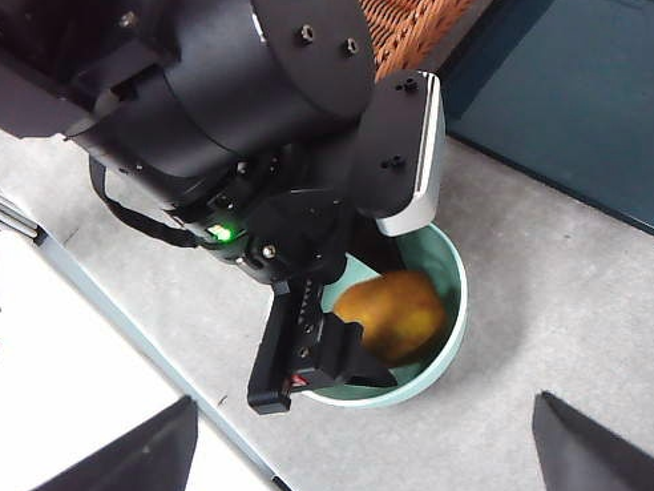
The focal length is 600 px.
I want to know how far the spot at (41,415) is from the camera.
a) 45.6 cm b) 32.0 cm c) 22.5 cm d) 15.8 cm
-> a
I want to know how far the spot at (427,237) is from the camera.
a) 88.8 cm b) 54.8 cm c) 33.8 cm
-> c
I want to know how far the spot at (604,204) is from the camera.
a) 166.9 cm b) 76.9 cm c) 362.6 cm d) 35.4 cm
-> d
I want to know how far the spot at (72,350) is from the camera.
a) 47.2 cm b) 84.0 cm
-> a
I want to know how far the spot at (258,486) is from the camera.
a) 37.1 cm b) 24.4 cm
-> a
I want to know how far the spot at (556,393) is from the camera.
a) 32.5 cm b) 51.2 cm
-> a
How far would I have to move to get from the spot at (427,237) to the spot at (604,204) in a straight line?
a) 11.3 cm b) 20.0 cm c) 6.4 cm
-> a
